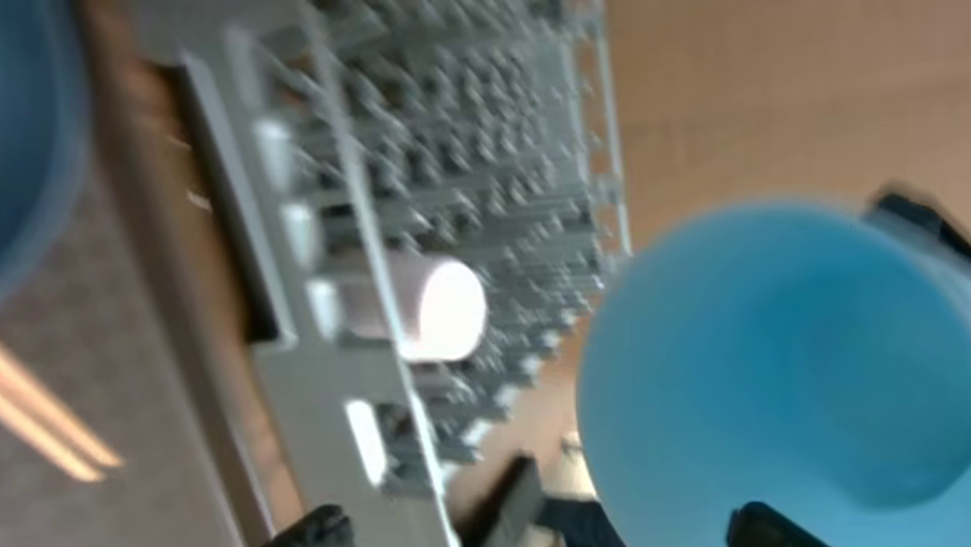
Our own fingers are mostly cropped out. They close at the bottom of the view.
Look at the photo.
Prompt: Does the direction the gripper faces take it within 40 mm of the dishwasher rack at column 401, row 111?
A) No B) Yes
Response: A)

